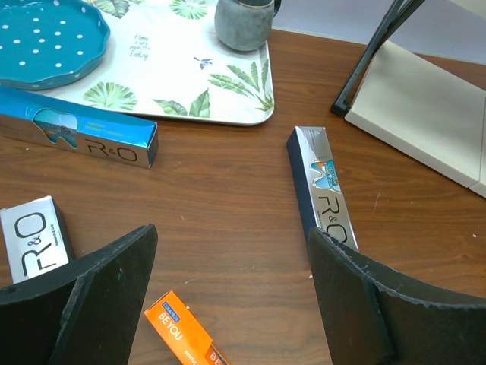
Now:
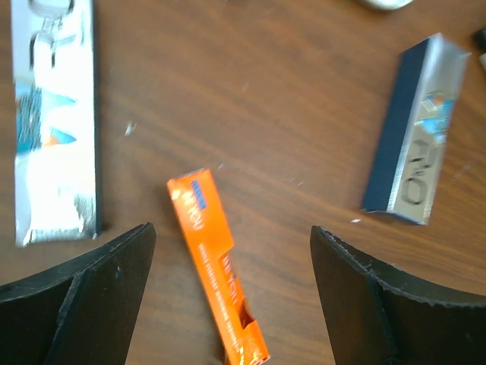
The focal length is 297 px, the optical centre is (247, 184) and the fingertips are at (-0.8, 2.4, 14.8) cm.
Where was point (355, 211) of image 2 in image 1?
[306, 269]
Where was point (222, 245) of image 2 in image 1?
[203, 344]
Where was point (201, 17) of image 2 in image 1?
[135, 188]
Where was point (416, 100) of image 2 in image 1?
[306, 170]
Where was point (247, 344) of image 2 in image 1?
out of view
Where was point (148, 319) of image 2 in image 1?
out of view
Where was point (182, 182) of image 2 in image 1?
[155, 308]
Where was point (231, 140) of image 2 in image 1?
[187, 260]
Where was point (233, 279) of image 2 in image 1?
out of view
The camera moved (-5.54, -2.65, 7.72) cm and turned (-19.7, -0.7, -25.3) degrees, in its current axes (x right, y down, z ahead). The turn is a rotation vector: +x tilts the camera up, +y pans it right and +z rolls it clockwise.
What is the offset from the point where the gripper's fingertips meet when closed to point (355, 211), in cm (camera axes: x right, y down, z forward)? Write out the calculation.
Same point in image 1: (306, 269)
Lens distortion: small
With the camera's turn undone = (306, 269) rotated by (19.7, 0.7, 25.3) degrees = (288, 185)
Disparity in x = 288 - 355 = -67 px
Pixels from centre = 288 - 247 = 41 px
Depth = (focal length * move right - pixels from centre * move ahead) / disparity = (297 * (-5.54) - 41 * 7.72) / (-67) = (-1645.38 - 316.52) / (-67) = -1961.9 / (-67) = 29.3 cm
Right of the camera = (x - centre x) * depth / focal length = (355 - 247) * 29.3 / 297 = 10.7 cm
Down from the camera = (y - centre y) * depth / focal length = (211 - 184) * 29.3 / 297 = 2.7 cm
From the fingertips = (right, down, depth) - fingertips = (10.7, 2.7, 29.3) - (-0.8, 2.4, 14.8) = (11.5, 0.3, 14.5) cm
Would closing now pinch that exact spot? no
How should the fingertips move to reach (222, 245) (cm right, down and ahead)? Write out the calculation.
Same point in image 1: (203, 344)
Lens distortion: small
With the camera's turn undone = (203, 344) rotated by (19.7, 0.7, 25.3) degrees = (174, 203)
Disparity in x = 174 - 222 = -48 px
Pixels from centre = 174 - 247 = -73 px
Depth = (focal length * move right - pixels from centre * move ahead) / disparity = (297 * (-5.54) - (-73) * 7.72) / (-48) = (-1645.38 - (-563.56)) / (-48) = -1081.82 / (-48) = 22.5 cm
Right of the camera = (x - centre x) * depth / focal length = (222 - 247) * 22.5 / 297 = -1.9 cm
Down from the camera = (y - centre y) * depth / focal length = (245 - 184) * 22.5 / 297 = 4.6 cm
From the fingertips = (right, down, depth) - fingertips = (-1.9, 4.6, 22.5) - (-0.8, 2.4, 14.8) = (-1.1, 2.2, 7.7) cm
Would closing now pinch that exact spot? no
